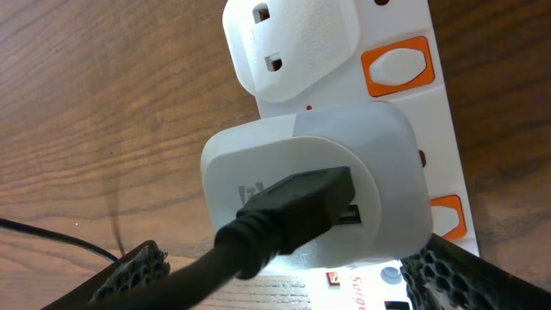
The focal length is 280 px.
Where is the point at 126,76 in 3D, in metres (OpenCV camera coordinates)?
(-0.091, -0.048, 0.172)

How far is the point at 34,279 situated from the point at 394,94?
1.181 feet

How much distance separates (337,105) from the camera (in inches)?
3.89

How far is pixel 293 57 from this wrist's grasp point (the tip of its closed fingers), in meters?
0.07

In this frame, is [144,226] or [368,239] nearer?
[368,239]

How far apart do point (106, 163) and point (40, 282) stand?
0.18 metres

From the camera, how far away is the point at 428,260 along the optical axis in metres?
0.08

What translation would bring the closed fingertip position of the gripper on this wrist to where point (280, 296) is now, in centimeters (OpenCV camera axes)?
(0.4, 4.6, 6.3)

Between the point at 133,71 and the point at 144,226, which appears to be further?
the point at 144,226

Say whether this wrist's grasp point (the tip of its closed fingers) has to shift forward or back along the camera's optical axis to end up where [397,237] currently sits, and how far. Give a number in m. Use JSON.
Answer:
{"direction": "back", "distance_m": 0.025}

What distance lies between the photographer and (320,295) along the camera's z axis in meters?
0.12

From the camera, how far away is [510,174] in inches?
4.09

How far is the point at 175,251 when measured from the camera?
185mm

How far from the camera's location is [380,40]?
91 mm

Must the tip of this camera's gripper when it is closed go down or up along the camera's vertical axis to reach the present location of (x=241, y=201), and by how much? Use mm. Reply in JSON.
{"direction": "up", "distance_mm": 21}

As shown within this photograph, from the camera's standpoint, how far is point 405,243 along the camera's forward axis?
7.1 centimetres

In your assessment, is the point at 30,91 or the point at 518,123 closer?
the point at 518,123

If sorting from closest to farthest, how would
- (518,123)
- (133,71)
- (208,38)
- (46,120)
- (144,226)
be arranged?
(518,123)
(208,38)
(133,71)
(144,226)
(46,120)

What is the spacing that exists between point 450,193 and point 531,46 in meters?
0.06

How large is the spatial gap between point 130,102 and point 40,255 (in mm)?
198

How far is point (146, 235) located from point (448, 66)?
0.20 metres

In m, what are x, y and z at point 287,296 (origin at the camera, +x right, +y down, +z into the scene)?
(0.008, 0.080, 0.156)

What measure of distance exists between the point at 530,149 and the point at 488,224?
1.26 inches

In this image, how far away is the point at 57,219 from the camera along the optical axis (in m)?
0.24

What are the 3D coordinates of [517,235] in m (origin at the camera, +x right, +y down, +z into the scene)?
(0.095, 0.032, 0.107)

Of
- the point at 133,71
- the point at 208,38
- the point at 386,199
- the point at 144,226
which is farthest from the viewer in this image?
the point at 144,226

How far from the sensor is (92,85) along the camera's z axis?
18.7cm
